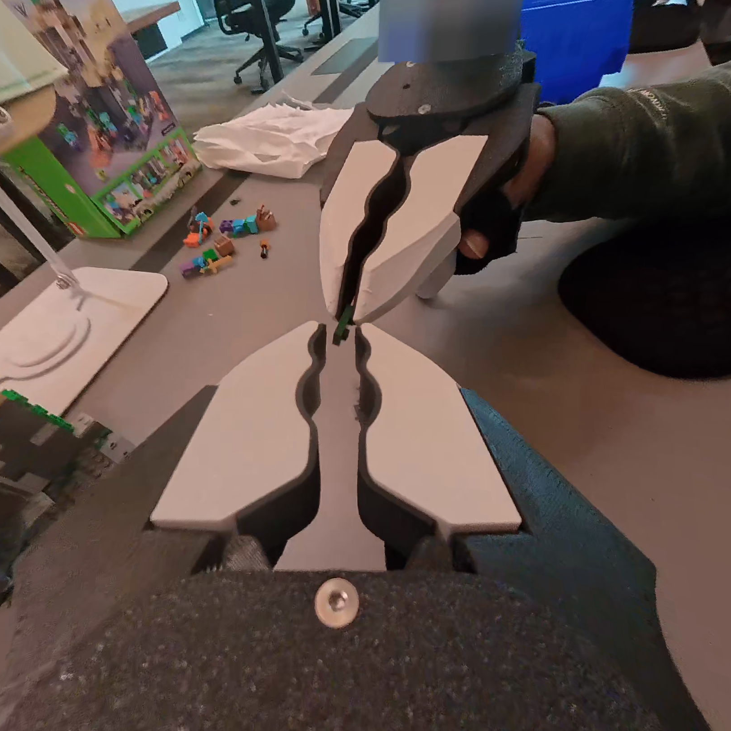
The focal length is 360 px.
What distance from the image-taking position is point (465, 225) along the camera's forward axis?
148 mm

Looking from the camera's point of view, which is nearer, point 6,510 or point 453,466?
point 453,466

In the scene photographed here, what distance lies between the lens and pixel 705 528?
0.649 feet

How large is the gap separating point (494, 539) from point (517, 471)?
1.7 centimetres

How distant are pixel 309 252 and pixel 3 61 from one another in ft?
0.912

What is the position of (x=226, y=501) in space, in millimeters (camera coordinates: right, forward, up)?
(-26, 65, -24)

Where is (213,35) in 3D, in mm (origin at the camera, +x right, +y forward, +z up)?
(-1980, 4387, 4273)

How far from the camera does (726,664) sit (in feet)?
0.554

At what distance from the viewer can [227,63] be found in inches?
139.30

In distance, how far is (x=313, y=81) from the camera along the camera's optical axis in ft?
2.467

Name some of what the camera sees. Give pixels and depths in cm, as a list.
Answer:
- lego box (98, 108): 39.4 cm
- black cushion (683, 295): 25.9 cm

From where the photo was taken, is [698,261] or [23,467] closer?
[23,467]

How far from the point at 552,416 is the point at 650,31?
744 mm

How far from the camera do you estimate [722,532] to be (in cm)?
19.6

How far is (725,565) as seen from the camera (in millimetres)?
188

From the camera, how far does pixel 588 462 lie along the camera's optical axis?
0.731 feet

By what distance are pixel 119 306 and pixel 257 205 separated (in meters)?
0.207

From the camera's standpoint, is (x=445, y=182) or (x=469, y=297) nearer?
(x=445, y=182)
